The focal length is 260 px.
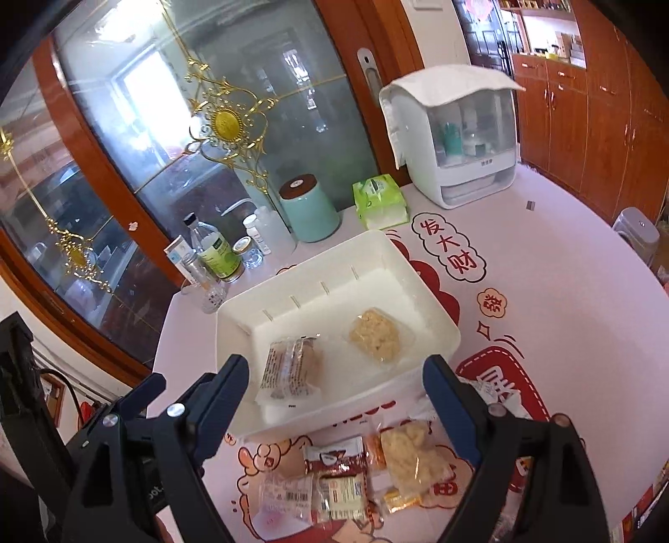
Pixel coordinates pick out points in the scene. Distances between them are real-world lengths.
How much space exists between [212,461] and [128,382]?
3.555 feet

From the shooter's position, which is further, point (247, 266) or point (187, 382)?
point (247, 266)

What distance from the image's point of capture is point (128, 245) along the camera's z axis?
1.358 meters

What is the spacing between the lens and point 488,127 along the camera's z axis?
0.382m

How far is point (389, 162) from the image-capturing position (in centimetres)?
59.5

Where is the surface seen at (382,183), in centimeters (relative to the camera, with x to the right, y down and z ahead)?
(10.4, -22.9, 52.6)

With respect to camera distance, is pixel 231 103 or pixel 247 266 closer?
pixel 231 103

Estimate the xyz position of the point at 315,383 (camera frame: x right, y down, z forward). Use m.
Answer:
(-0.027, 0.131, 0.332)

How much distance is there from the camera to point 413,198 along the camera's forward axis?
0.580m

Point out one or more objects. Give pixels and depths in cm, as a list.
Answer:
- snacks (347, 480): 24.8 cm

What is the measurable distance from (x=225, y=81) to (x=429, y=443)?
0.743 m

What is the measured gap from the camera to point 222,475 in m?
0.303

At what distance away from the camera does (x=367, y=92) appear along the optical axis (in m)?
0.464

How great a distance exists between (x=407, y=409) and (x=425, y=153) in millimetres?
447

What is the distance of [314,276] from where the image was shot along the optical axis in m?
0.440

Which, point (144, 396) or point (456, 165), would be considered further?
point (456, 165)

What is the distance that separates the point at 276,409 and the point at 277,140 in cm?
55.8

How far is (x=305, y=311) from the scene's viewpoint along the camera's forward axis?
1.523 feet
